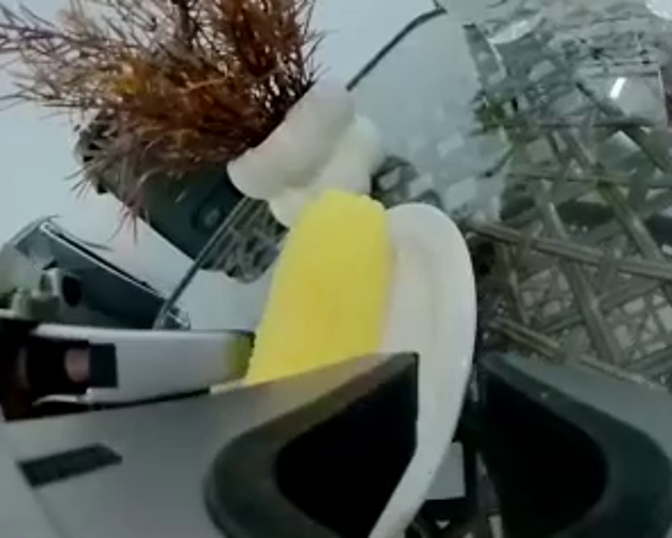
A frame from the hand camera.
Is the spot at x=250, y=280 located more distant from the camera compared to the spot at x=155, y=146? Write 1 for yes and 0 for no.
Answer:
1
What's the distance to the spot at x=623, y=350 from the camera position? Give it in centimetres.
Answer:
9.3 cm
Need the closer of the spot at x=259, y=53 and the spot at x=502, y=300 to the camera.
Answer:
the spot at x=502, y=300
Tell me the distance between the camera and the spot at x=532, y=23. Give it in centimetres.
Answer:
20.9 cm
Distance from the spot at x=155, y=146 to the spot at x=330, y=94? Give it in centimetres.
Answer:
11.9 cm
